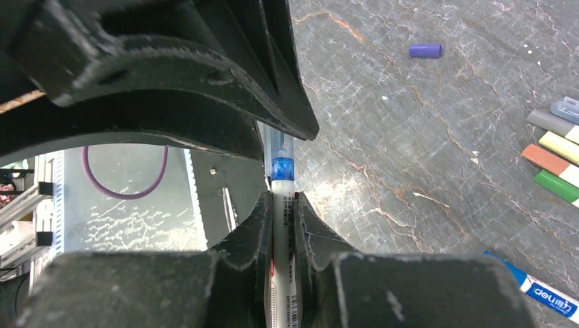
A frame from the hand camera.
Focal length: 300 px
In terms of depth, which comes first from the camera: point [196, 41] or point [315, 149]?
Answer:
Point [196, 41].
Point [134, 156] further away than point [487, 124]? Return a boolean.
Answer:
True
Point [52, 248] farther than point [276, 149] by (centimeters)?
Answer:
Approx. 43.1 cm.
Guess how far point [320, 227] is from the lens. Measure in centimeters.
Answer:
Approx. 9.7 cm.
How distant is point [52, 248] from point [196, 41] (centimeters)?
Answer:
Approx. 69.3 cm.
need distance point [134, 156] to point [276, 149]
Measure in centimeters.
Answer:
Approx. 45.2 cm.
What distance separates point [315, 149] from point [320, 227] (centimeters)?
Answer:
Approx. 25.9 cm.
